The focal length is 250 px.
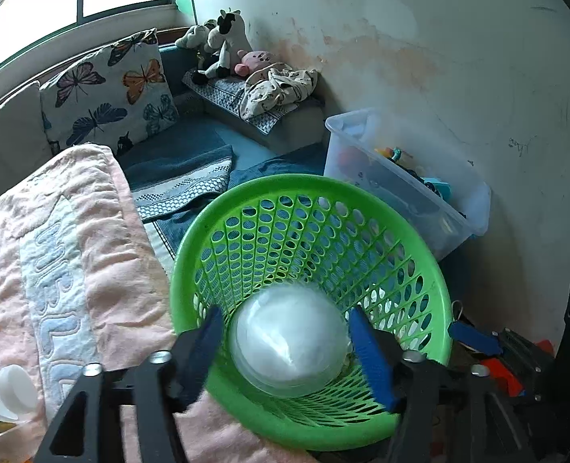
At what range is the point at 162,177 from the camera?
72.1 cm

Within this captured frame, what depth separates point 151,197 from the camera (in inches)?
25.84

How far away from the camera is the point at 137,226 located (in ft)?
0.74

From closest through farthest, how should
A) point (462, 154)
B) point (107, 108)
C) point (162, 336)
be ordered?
point (162, 336) < point (462, 154) < point (107, 108)

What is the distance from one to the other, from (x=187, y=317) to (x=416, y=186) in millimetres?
458

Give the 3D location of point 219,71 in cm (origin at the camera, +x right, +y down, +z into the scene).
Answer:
(-27.3, -68.4, 86.4)

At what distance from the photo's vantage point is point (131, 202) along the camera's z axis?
0.25 metres

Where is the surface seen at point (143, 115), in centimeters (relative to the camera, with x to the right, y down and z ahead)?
(-57.8, -48.9, 81.6)

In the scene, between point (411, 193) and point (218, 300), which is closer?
point (218, 300)

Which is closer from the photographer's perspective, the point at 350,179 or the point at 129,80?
the point at 350,179

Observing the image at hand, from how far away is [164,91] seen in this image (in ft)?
2.82

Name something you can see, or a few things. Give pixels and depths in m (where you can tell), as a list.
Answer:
- clear dome lid (289, 340)
- green basket (429, 262): 0.243 m

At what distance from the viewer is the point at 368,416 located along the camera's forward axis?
0.15m

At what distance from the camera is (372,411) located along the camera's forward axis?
0.529ft

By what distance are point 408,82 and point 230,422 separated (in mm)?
852

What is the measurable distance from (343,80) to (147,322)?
2.954 ft

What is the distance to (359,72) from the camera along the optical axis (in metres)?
0.68

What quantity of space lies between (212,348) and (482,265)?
35.98 inches
